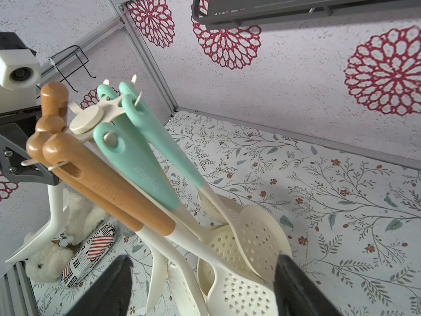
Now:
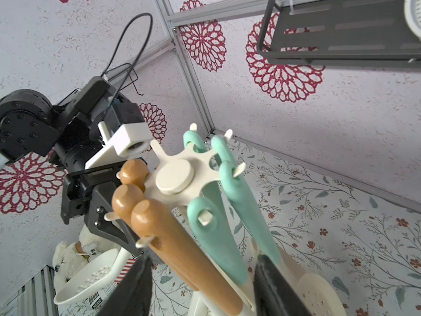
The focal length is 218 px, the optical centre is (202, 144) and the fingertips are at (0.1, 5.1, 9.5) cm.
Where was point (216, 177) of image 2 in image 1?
[121, 111]
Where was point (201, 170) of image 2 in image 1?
[111, 111]
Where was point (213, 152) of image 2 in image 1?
[121, 96]
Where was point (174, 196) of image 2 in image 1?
[86, 133]
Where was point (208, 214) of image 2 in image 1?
[114, 136]
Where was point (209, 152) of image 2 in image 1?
[119, 97]
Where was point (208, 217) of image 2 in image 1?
[114, 139]
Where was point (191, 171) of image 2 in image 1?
[100, 111]
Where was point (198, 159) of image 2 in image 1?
[110, 104]
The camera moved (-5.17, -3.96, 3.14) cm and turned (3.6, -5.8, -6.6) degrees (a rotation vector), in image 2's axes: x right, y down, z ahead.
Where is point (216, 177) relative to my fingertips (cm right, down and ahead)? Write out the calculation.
Same point in image 1: (121, 111)
Lens distortion: small
Corrected for the turn = (121, 111) rotated by (-3.6, 5.8, 6.6) degrees = (149, 118)
Disparity in x = 149 - 216 = -67 px
Pixels from centre = 149 - 202 = -53 px
Depth = (focal length · move right - pixels from centre · move ahead) / disparity = (218 · (-5.17) - (-53) · 3.14) / (-67) = (-1127.06 - (-166.42)) / (-67) = -960.64 / (-67) = 14.3 cm
Right of the camera = (x - centre x) · depth / focal length = (216 - 202) · 14.3 / 218 = 0.9 cm
Down from the camera = (y - centre y) · depth / focal length = (177 - 144) · 14.3 / 218 = 2.2 cm
From the fingertips = (right, down, depth) - fingertips = (0.9, 2.2, 14.3) - (0.1, 5.1, 9.5) = (0.8, -2.9, 4.8) cm
If I closed now, would that point be between the fingertips? no
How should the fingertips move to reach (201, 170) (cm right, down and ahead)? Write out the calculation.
Same point in image 1: (111, 111)
Lens distortion: small
Corrected for the turn = (111, 111) rotated by (-3.6, 5.8, 6.6) degrees = (140, 117)
Disparity in x = 140 - 201 = -61 px
Pixels from centre = 140 - 202 = -62 px
Depth = (focal length · move right - pixels from centre · move ahead) / disparity = (218 · (-5.17) - (-62) · 3.14) / (-61) = (-1127.06 - (-194.68)) / (-61) = -932.38 / (-61) = 15.3 cm
Right of the camera = (x - centre x) · depth / focal length = (201 - 202) · 15.3 / 218 = -0.1 cm
Down from the camera = (y - centre y) · depth / focal length = (170 - 144) · 15.3 / 218 = 1.8 cm
From the fingertips = (right, down, depth) - fingertips = (-0.1, 1.8, 15.3) - (0.1, 5.1, 9.5) = (-0.2, -3.3, 5.8) cm
If I closed now, would that point be between the fingertips? no
